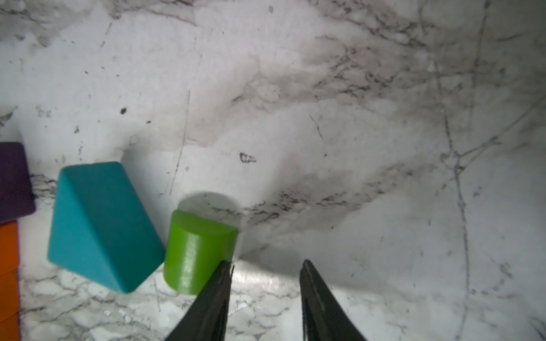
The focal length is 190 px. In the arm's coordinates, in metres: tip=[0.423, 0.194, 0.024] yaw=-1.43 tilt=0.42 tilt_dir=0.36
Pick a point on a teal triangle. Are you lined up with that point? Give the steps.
Teal triangle: pixel (97, 227)
Spot straight below the gripper: (270, 266)
Gap right in the image ≈ -0.072 m
Gap up in the image ≈ 0.025 m
Image right, in the arm's axes = (cos(yaw), sin(yaw)) = (cos(-1.43), sin(-1.43)) = (0.140, -0.990)
Image up, in the arm's axes = (-sin(yaw), cos(yaw)) = (0.990, 0.140)
Move = gap right × image right + gap up × image up = -0.072 × (0.140, -0.990) + 0.025 × (0.990, 0.140) = (0.015, 0.075) m
Target = tip + move = (0.423, 0.194) + (0.015, 0.075) = (0.438, 0.269) m
Length of the move = √(0.015² + 0.075²) = 0.076 m
Lined up (within 0.02 m)? 0.076 ≥ 0.02, so no
